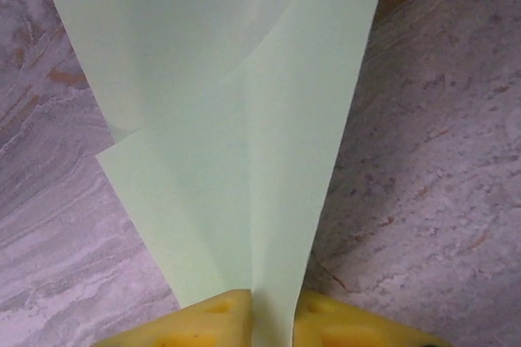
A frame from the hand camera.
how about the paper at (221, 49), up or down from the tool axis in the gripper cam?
Up
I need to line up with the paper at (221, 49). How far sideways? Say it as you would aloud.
Left twelve millimetres
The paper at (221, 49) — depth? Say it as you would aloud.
Ninety-six millimetres
